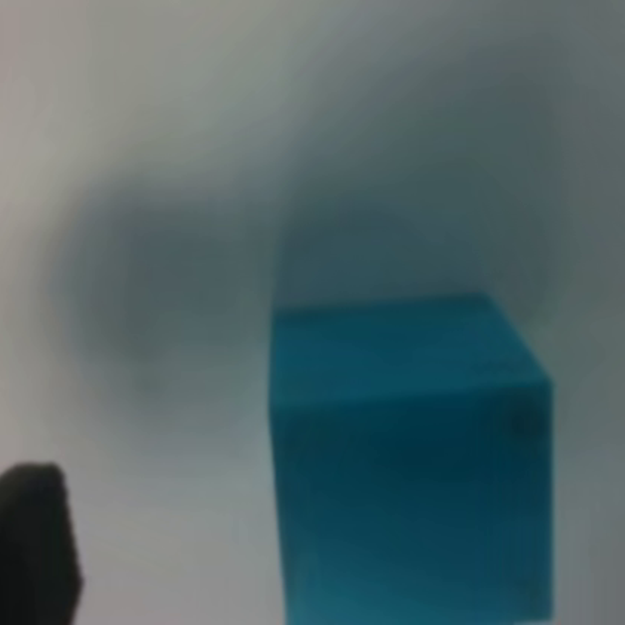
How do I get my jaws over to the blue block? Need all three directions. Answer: 0.3cm right, 0.8cm up and 0.8cm forward, gripper frame.
